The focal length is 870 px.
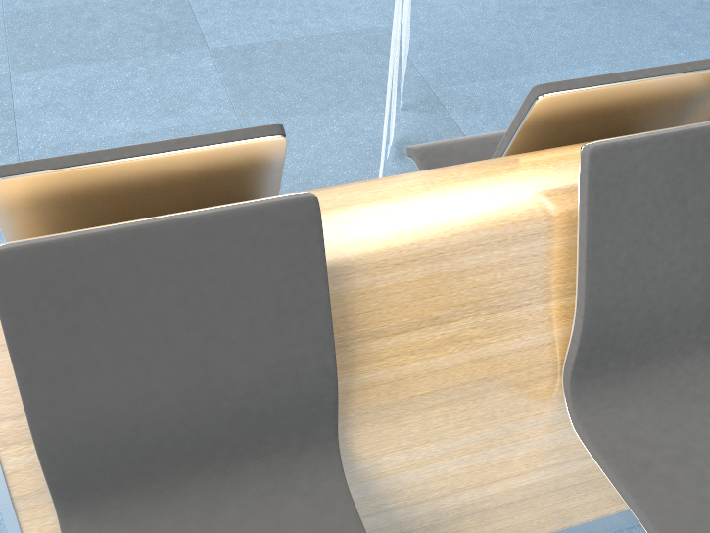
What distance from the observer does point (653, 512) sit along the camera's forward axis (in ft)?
4.96

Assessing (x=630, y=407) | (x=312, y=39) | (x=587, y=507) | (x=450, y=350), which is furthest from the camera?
(x=312, y=39)

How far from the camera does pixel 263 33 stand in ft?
11.5

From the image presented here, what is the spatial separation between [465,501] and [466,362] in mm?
328

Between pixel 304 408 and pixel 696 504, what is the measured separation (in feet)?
2.36

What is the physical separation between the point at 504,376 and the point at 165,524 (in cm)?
68

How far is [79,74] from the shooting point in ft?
10.6

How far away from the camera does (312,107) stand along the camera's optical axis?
3.14 meters

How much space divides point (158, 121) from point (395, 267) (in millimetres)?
1775

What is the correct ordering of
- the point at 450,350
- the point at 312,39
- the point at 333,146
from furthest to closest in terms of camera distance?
the point at 312,39 → the point at 333,146 → the point at 450,350

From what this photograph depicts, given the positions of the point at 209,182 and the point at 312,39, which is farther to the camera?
the point at 312,39

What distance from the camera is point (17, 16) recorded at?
3.53 m

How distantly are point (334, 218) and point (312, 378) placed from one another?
0.27 m

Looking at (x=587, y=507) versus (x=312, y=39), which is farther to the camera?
(x=312, y=39)

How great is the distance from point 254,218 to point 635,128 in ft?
3.04

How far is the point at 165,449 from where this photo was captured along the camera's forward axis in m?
1.43

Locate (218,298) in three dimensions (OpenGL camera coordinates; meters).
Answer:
(-0.21, -0.05, -1.35)

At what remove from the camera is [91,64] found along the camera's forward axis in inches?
129

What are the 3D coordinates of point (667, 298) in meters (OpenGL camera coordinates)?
(0.59, -0.06, -1.63)

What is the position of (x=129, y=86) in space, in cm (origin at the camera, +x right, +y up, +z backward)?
(-82, 65, -319)

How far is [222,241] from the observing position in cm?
132

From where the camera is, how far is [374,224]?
1484 millimetres
